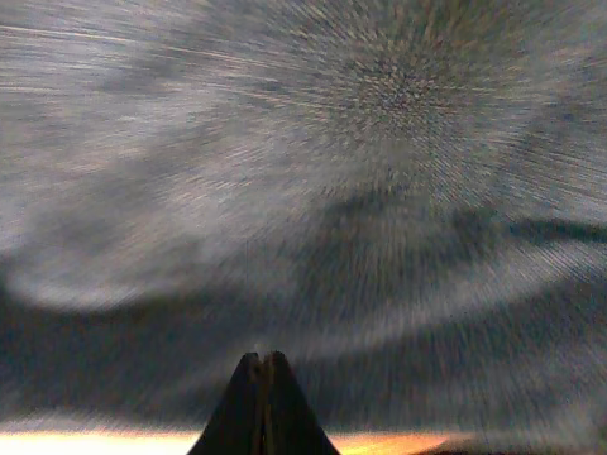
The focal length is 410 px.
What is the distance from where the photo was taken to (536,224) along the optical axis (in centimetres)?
11.8

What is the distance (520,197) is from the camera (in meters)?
0.112

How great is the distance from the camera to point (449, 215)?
113 millimetres

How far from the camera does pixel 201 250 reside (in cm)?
10.7

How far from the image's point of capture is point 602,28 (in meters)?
0.086

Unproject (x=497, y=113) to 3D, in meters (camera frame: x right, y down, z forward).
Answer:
(0.043, -0.026, 0.095)

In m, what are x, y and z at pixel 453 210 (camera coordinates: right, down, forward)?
(0.039, -0.005, 0.112)

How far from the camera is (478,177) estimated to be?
10.7 centimetres

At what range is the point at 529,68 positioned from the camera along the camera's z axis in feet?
0.292

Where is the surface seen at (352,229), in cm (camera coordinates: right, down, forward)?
(1.3, 0.1, 11.0)

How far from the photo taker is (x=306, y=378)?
0.398 feet

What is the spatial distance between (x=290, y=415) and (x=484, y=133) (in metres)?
0.076

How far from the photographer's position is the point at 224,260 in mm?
109
